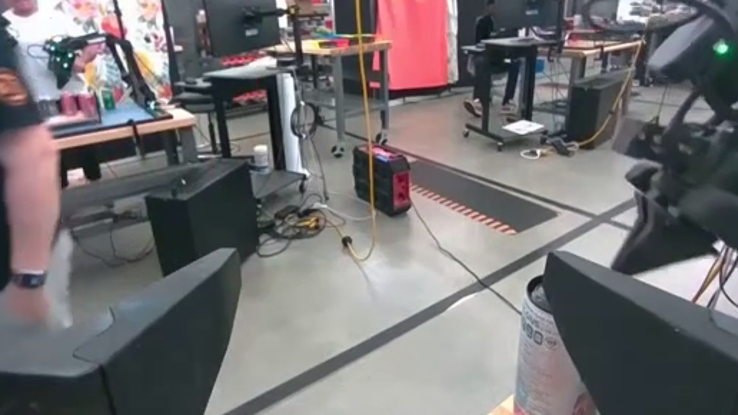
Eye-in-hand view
tell me up or down in the wrist image to point at the can near (552, 404)
(a) down (b) up
Answer: (a)
Would you say the can near (552, 404) is left or right of the gripper?
(a) left (b) right
Answer: (b)
what is distance of the can near (552, 404) to the camera
(a) 351 millimetres (b) 163 millimetres (c) 35 millimetres (d) 75 millimetres
Answer: (a)
